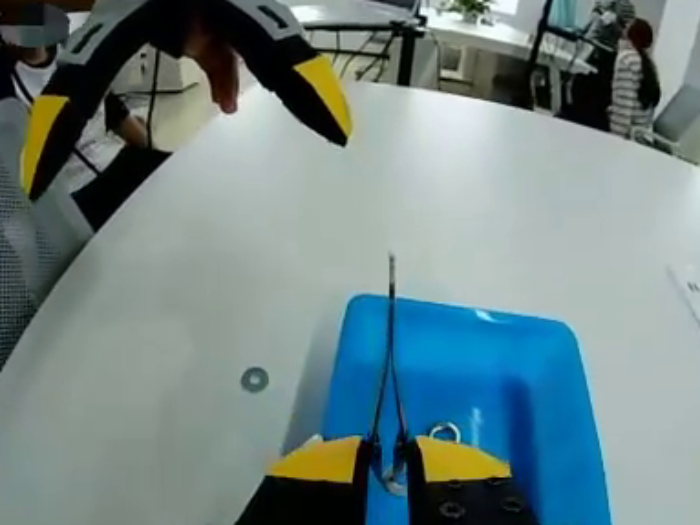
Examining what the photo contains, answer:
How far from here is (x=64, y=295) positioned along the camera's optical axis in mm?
245

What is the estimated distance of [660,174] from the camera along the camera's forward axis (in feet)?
1.726

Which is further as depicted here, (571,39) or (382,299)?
(571,39)

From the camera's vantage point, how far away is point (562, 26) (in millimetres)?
1344

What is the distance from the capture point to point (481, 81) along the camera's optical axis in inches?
100.44

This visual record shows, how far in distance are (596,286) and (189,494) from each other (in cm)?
33.8

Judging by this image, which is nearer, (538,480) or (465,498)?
(465,498)

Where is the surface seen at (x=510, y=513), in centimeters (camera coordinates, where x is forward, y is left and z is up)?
(6.3, -3.2, -5.3)

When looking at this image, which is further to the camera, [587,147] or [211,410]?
[587,147]

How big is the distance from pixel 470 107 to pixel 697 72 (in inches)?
149.76

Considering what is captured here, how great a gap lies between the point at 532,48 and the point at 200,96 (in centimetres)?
252.4

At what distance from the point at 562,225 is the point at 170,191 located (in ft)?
1.316

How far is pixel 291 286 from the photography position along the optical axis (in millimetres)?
270

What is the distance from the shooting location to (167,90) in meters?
2.975

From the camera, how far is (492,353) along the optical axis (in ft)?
0.665

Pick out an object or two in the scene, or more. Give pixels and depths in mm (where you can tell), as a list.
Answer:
- tweezers (390, 350)
- blue container (536, 368): 197 mm

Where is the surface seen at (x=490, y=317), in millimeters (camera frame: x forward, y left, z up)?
(189, -72, -29)

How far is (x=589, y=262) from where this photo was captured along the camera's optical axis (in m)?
0.311
